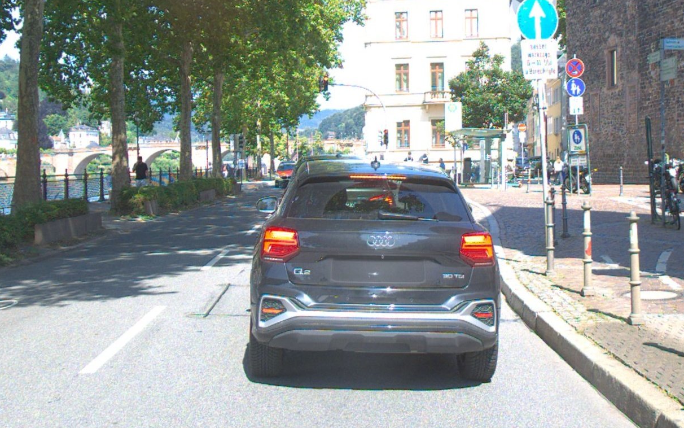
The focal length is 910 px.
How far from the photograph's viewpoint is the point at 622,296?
8873mm

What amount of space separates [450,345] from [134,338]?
10.4 ft

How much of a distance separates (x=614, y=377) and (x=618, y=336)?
38.9 inches

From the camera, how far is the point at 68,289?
37.8ft

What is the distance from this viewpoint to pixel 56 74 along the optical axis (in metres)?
38.5

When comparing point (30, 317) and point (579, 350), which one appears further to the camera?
point (30, 317)

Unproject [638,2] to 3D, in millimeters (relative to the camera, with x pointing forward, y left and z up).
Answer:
(45943, -15180, 10305)

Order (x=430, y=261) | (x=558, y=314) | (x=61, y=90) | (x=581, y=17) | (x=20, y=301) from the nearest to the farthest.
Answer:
1. (x=430, y=261)
2. (x=558, y=314)
3. (x=20, y=301)
4. (x=61, y=90)
5. (x=581, y=17)

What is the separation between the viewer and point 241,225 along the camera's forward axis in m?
21.9

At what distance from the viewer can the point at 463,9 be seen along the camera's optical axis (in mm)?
68813

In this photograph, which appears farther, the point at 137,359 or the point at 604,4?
the point at 604,4

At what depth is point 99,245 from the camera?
728 inches

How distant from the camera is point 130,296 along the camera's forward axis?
10.6 metres

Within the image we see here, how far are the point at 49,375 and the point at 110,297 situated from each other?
3.94 metres

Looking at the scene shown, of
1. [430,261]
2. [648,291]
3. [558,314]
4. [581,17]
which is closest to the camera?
[430,261]

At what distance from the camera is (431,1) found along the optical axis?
6908cm

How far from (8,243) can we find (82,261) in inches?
59.6

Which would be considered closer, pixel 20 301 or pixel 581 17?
pixel 20 301

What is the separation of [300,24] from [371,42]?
1338 inches

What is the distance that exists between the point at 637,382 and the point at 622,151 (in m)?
44.6

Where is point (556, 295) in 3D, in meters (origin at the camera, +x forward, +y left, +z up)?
(9.13, -2.15, -0.77)

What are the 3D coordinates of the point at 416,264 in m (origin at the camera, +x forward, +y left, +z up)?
(6.19, -0.50, -0.33)

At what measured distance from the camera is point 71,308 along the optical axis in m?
9.84
